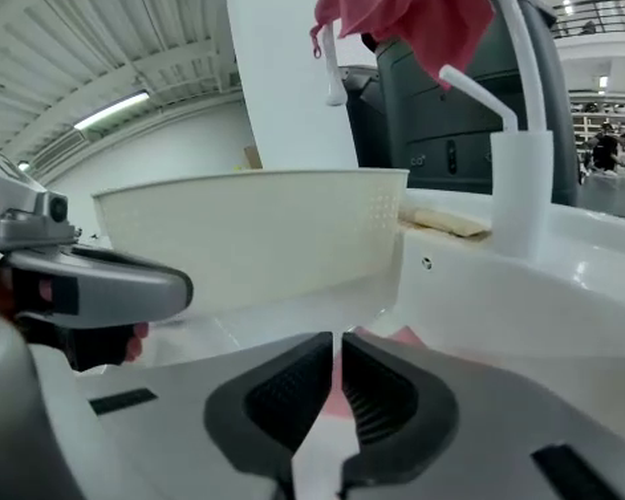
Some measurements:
Q: How much distance separates the camera from the white curved tap? Tell me briefly.
A: Maybe 4.2 in.
Q: Please tell me the depth of point (219, 72) as seen from the camera. Tell me briefly.
A: Roughly 87.2 in.
Q: What's the distance to point (328, 223) from the camera position? Tell me briefly.
A: 8.2 in or so.
